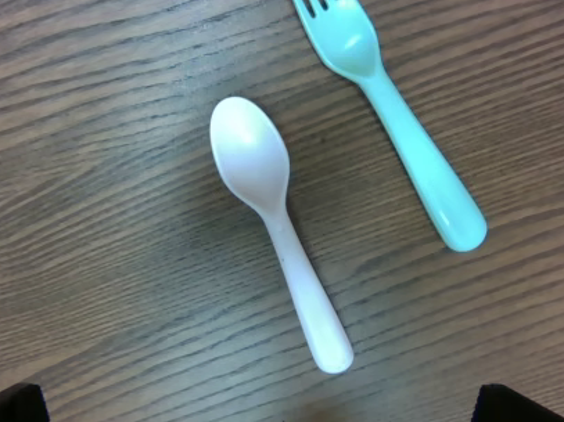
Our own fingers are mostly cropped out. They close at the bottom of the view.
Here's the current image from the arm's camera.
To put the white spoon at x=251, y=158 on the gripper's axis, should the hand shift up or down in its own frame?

up

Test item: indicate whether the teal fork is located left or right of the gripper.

right

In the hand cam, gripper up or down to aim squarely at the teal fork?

up

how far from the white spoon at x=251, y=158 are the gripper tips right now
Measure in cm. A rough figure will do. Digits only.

13

